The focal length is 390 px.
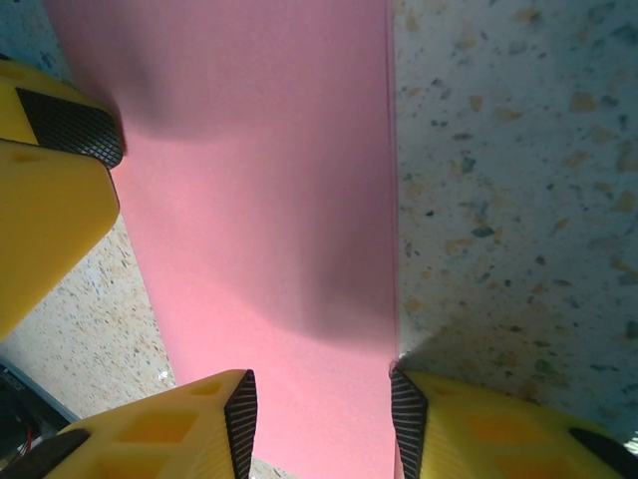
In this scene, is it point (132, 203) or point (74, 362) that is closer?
point (132, 203)

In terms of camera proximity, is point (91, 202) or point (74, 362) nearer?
point (91, 202)

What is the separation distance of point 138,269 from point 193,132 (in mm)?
69

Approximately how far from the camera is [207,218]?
10.4 cm

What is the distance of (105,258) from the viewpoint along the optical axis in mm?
152

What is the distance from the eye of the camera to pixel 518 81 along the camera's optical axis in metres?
0.05

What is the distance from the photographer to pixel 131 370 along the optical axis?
0.19 m

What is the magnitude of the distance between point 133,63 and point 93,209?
1.54 inches

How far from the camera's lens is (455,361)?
8.0cm

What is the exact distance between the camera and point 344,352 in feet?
0.32

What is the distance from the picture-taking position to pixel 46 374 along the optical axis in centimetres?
30.6

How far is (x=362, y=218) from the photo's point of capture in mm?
77

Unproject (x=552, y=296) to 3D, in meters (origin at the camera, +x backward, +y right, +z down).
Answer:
(-0.064, 0.038, 0.009)

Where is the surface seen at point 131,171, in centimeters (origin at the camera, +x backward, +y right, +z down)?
(-11.5, -5.6, -2.1)

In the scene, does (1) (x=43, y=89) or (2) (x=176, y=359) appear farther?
(2) (x=176, y=359)

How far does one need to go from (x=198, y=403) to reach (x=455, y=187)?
60mm

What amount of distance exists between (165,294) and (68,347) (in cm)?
15.0

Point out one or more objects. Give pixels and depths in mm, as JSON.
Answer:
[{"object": "paper", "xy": [270, 180], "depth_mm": 86}]
